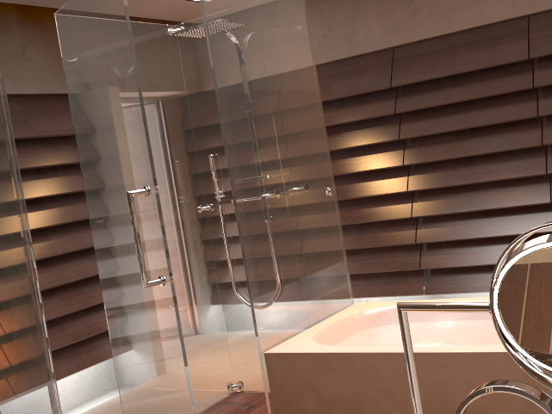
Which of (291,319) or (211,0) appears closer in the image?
(211,0)

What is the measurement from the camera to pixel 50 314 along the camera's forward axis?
4.79 meters

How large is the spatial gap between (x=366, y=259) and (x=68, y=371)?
228 centimetres

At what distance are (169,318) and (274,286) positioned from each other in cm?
56

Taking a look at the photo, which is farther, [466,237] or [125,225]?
[466,237]

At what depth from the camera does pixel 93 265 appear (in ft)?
16.9

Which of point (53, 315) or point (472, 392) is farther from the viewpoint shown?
point (53, 315)

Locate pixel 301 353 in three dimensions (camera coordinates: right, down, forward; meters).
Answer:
(0.11, 0.61, 3.23)

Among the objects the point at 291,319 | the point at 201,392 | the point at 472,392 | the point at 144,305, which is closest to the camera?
the point at 472,392

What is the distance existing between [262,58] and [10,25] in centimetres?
208

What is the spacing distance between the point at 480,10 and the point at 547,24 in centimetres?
45

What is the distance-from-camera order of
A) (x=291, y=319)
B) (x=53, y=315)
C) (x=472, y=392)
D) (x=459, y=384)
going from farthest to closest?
(x=53, y=315), (x=291, y=319), (x=459, y=384), (x=472, y=392)

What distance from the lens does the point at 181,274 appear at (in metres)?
4.30

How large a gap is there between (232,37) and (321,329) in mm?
1412

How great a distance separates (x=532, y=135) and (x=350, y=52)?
4.87 ft

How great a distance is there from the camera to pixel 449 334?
345 cm

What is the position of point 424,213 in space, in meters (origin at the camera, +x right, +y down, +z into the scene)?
(1.06, 0.04, 5.43)

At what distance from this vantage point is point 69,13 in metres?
3.54

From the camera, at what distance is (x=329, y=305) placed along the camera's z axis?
3.87 meters

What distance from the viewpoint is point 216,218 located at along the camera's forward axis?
14.8 ft

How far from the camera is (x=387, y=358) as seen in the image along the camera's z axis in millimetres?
3015

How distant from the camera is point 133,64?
3.02 metres

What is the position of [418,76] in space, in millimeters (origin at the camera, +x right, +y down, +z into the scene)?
(997, -918, 5314)
